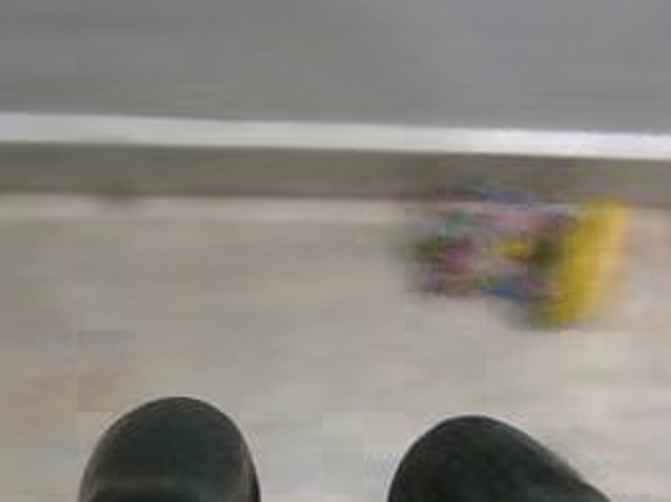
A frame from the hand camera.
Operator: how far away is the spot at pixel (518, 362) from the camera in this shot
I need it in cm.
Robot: 71.8 cm
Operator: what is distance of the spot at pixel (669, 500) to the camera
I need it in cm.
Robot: 71.8 cm
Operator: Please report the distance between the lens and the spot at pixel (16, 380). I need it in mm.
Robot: 646 mm
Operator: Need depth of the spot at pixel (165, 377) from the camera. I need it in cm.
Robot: 66.4 cm
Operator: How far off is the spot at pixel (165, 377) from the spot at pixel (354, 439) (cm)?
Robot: 12.9 cm
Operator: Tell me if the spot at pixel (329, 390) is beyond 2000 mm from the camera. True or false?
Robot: False
